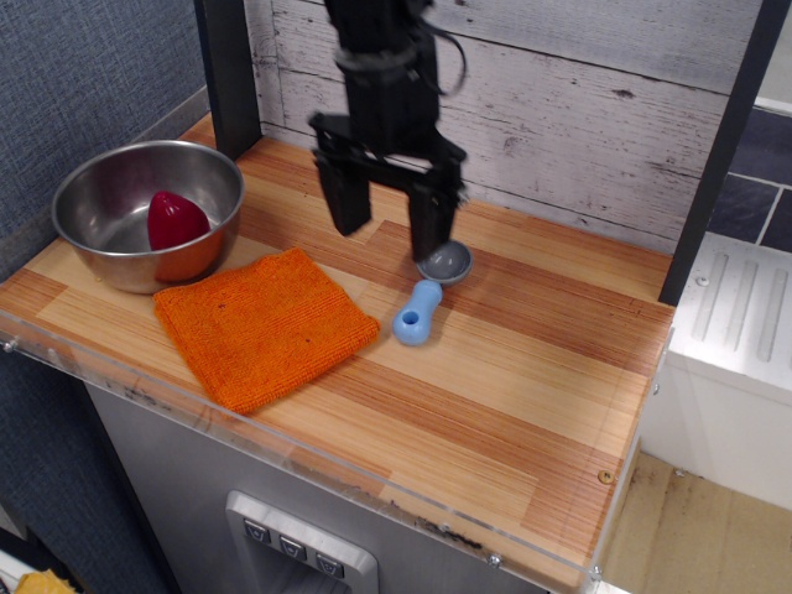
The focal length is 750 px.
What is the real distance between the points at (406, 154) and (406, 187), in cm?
1.7
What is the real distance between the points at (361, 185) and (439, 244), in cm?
6.2
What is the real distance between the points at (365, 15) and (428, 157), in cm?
7.3
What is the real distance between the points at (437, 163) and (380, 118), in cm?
3.8
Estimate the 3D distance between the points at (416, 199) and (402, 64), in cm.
6.7
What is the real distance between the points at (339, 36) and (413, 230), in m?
0.10
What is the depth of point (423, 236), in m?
0.40
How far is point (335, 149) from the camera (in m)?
0.42
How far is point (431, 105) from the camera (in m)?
0.40
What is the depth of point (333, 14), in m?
0.37
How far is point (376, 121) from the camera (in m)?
0.38
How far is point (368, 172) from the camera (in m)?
0.41
